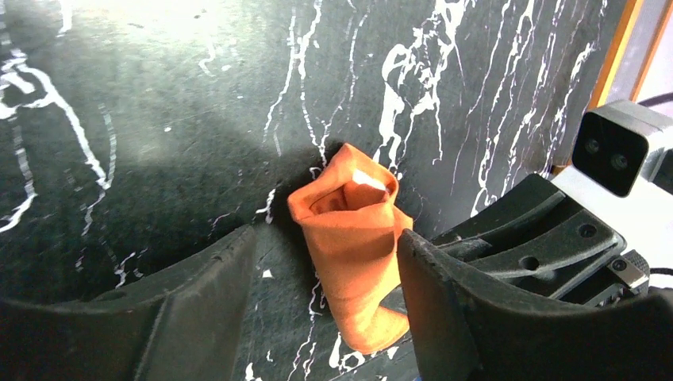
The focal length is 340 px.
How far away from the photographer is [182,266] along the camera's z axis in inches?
3.83

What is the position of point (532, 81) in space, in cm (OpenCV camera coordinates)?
(17.5, -9.7, 29.3)

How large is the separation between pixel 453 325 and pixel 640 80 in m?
0.566

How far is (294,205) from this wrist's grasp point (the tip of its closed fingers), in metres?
0.018

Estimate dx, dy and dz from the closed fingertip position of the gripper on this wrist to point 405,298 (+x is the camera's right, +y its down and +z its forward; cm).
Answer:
(3.2, 2.2, -1.8)

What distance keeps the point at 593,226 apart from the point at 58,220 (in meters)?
0.228

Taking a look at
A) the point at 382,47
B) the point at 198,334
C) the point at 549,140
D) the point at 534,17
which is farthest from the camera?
the point at 549,140

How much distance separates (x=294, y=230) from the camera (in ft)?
0.550

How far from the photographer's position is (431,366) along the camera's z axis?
0.327 ft

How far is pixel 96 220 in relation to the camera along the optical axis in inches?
4.33

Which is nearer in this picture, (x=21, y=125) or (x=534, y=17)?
(x=21, y=125)

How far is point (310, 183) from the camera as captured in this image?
15.5 cm

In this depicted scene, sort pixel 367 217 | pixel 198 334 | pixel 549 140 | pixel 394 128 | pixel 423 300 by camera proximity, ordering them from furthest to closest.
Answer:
1. pixel 549 140
2. pixel 394 128
3. pixel 367 217
4. pixel 423 300
5. pixel 198 334

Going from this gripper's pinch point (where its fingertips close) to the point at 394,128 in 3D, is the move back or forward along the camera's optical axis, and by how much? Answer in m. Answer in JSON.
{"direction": "forward", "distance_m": 0.043}

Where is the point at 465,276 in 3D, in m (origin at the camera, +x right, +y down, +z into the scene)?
(0.036, 0.022, 0.090)

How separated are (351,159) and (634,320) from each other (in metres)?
0.124

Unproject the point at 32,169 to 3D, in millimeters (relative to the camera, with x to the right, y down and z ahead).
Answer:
(-84, -7, 95)

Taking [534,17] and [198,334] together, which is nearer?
[198,334]

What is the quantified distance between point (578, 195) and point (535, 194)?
0.110ft

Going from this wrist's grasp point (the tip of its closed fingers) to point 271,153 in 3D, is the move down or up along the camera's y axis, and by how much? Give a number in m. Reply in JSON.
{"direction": "up", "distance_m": 0.035}

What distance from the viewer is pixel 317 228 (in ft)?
0.476

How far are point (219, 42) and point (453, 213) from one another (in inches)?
8.60

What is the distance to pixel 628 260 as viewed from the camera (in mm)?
172

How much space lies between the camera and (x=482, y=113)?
253 millimetres

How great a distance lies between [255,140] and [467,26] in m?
0.154

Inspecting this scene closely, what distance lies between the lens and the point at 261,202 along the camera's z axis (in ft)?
0.491

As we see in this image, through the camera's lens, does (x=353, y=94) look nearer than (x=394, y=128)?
Yes
